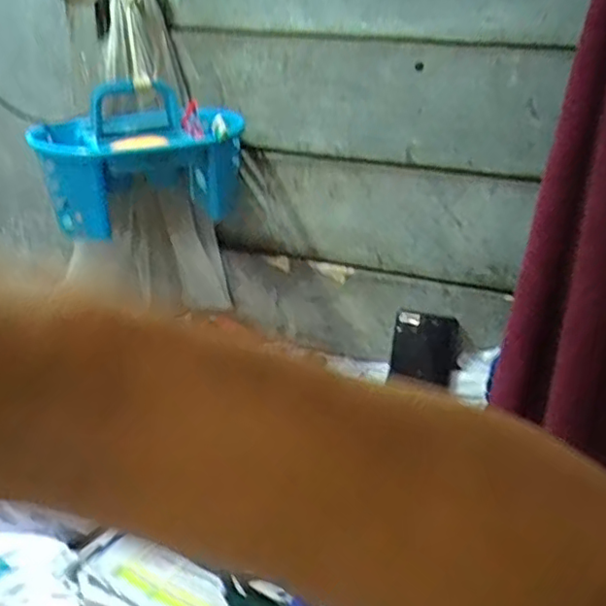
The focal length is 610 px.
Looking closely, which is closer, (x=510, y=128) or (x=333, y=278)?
(x=510, y=128)

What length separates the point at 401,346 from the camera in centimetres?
77.8

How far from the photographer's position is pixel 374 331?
0.817m

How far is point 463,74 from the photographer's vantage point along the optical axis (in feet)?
2.122

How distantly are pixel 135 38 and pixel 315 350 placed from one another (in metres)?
0.456

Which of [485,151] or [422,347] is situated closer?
[485,151]

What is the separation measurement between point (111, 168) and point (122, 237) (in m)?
0.154

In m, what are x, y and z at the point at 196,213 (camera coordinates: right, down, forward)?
(-0.140, -0.119, 0.806)

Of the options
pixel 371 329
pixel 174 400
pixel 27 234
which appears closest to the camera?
pixel 174 400

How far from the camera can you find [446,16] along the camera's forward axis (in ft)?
2.124

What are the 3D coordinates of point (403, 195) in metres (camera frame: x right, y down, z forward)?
(0.121, -0.130, 0.737)

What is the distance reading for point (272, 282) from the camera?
0.837 metres

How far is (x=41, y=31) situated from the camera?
806 millimetres

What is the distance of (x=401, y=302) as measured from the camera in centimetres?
78.2

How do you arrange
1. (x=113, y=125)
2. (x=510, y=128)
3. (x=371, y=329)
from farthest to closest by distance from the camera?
(x=371, y=329), (x=113, y=125), (x=510, y=128)

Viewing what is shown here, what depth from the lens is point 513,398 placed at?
0.621m

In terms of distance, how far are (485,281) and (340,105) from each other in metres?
0.275

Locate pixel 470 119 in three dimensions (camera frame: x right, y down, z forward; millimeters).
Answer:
(186, -203, 678)

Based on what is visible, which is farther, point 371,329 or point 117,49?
point 371,329

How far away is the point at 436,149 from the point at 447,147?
1.3cm

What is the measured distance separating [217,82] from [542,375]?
515 mm

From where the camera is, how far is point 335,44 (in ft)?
2.258

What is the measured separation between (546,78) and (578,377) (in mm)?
295
